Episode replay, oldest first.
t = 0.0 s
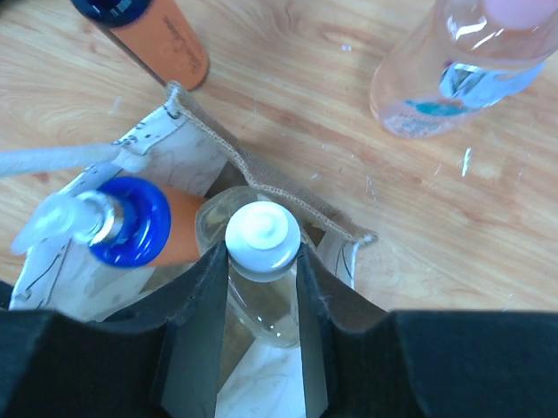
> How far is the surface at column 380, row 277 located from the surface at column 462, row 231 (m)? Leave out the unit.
0.086
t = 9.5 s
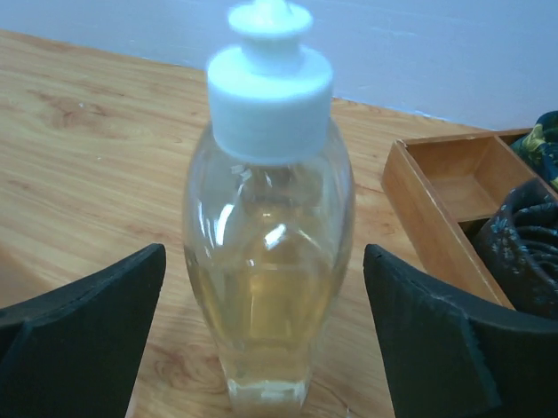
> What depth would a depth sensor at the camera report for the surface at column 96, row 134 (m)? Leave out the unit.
0.364
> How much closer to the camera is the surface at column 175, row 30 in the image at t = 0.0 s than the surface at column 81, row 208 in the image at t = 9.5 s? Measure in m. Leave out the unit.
0.039
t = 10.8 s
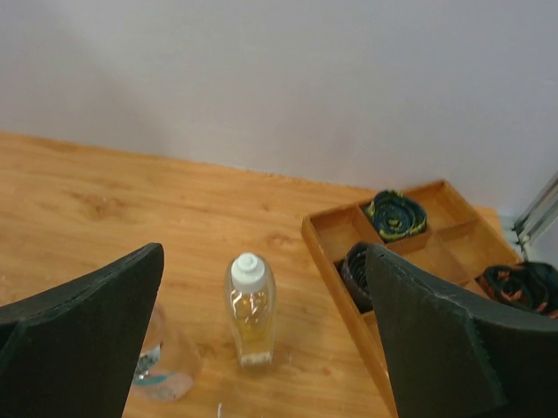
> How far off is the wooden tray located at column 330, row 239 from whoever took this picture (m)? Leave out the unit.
0.554
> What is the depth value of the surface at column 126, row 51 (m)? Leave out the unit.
0.539
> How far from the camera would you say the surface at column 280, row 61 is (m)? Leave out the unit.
0.501
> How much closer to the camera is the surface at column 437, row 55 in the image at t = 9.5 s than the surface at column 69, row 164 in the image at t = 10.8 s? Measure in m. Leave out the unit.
0.317
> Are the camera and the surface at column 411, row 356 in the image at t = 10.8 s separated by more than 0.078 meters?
yep
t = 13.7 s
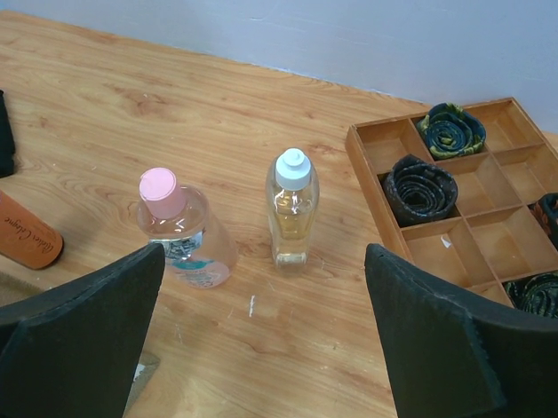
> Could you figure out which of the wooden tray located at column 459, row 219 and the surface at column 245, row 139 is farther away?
surface at column 245, row 139
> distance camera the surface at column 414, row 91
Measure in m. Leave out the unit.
0.567
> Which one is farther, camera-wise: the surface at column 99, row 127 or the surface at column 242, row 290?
surface at column 99, row 127
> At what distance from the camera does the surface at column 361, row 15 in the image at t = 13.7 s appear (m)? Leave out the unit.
0.494
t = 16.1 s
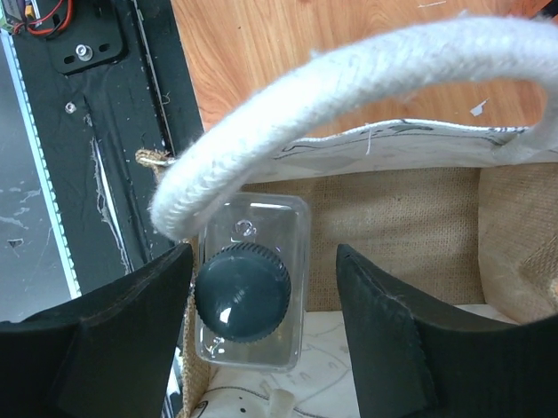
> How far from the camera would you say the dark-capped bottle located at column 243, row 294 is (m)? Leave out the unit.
0.120
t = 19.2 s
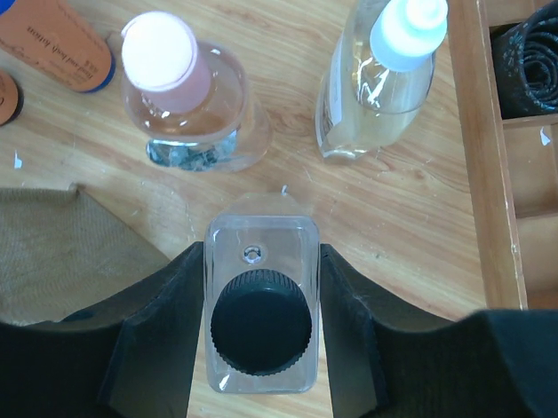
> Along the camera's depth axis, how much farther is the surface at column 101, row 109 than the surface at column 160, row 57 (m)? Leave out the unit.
0.199
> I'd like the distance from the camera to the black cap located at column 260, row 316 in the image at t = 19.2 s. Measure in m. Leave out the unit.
0.114
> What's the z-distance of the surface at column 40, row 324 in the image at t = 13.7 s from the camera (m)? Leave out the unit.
0.073
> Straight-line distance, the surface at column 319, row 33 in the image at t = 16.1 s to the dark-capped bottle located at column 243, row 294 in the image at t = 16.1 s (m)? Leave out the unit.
0.251
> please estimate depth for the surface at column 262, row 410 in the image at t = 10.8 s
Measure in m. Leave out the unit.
0.394
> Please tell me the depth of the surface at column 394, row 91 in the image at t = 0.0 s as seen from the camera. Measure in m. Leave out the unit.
0.243
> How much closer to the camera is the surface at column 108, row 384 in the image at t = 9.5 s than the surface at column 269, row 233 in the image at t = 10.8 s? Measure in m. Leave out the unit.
0.465
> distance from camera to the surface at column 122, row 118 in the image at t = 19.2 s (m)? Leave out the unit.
0.327
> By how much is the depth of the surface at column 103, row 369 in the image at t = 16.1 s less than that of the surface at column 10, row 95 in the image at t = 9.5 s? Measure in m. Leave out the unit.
0.342
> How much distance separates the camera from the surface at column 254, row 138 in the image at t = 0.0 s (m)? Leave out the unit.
0.335
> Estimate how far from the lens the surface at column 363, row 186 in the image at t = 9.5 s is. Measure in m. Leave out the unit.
0.314
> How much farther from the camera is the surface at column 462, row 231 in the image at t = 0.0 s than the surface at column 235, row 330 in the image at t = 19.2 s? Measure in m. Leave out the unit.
0.203
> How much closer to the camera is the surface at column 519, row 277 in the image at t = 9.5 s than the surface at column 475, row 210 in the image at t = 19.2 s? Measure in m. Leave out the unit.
0.159
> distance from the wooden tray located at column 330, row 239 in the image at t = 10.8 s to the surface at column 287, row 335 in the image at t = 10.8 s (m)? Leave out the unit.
0.170
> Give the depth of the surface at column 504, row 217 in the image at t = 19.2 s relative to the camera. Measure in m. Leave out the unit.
0.294
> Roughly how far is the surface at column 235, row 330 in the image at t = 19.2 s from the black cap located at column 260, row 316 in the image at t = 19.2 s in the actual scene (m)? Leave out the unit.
0.009
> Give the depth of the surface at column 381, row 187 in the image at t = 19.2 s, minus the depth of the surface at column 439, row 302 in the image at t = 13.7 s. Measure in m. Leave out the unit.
0.252
